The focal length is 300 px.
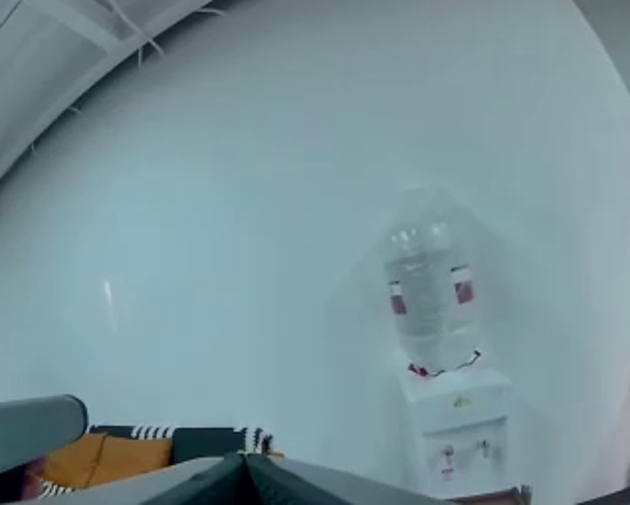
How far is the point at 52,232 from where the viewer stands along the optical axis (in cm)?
152.7

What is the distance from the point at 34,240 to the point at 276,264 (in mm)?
1852

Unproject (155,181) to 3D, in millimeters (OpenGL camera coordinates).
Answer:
(-784, 389, -1378)

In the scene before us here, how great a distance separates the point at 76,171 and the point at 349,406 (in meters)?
2.06

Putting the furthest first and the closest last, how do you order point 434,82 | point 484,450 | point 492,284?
point 434,82
point 492,284
point 484,450

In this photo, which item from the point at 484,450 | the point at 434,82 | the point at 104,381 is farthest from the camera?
the point at 104,381

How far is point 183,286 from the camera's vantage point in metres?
1.28

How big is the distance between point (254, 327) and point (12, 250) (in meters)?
2.19

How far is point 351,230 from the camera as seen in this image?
3.788 ft

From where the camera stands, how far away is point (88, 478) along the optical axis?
3.138ft

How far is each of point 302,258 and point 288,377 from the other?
484 mm

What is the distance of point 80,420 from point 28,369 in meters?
2.54

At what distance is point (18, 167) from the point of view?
172.2 cm

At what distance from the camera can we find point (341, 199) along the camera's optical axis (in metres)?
1.18

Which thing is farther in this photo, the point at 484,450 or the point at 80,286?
the point at 80,286

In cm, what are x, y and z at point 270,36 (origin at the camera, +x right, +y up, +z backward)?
(-16.6, 105.1, -133.1)

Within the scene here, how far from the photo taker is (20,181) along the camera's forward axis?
1.69m

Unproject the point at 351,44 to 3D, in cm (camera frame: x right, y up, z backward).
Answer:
(19.0, 90.3, -123.8)

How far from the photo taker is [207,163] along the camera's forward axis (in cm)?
132.1

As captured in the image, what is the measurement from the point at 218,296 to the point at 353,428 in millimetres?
789

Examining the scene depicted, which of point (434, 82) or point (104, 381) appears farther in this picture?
point (104, 381)

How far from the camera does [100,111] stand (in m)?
1.54

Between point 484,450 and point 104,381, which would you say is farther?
point 104,381
